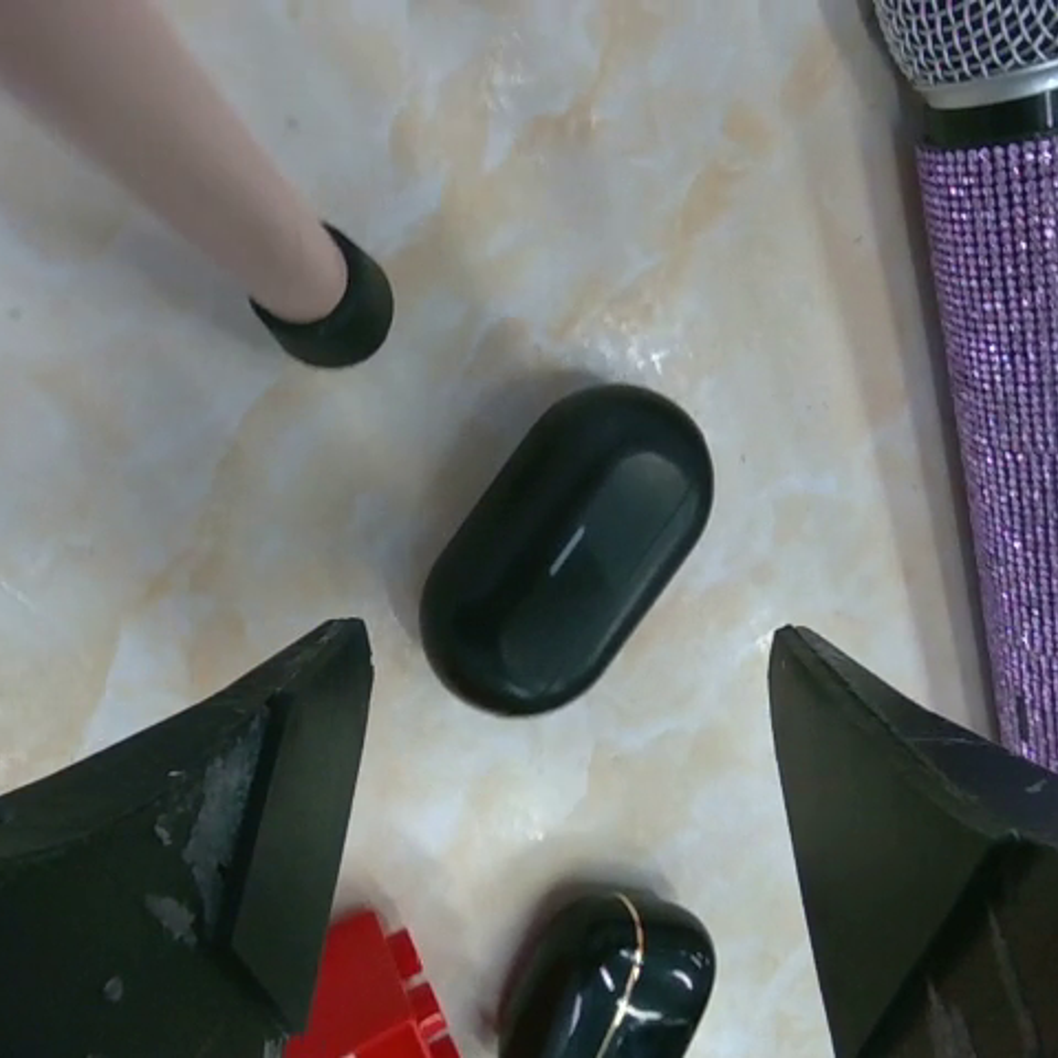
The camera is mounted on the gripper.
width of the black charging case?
3.6cm.
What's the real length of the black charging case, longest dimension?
6.5cm.
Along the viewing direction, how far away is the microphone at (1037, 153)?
16.5cm.
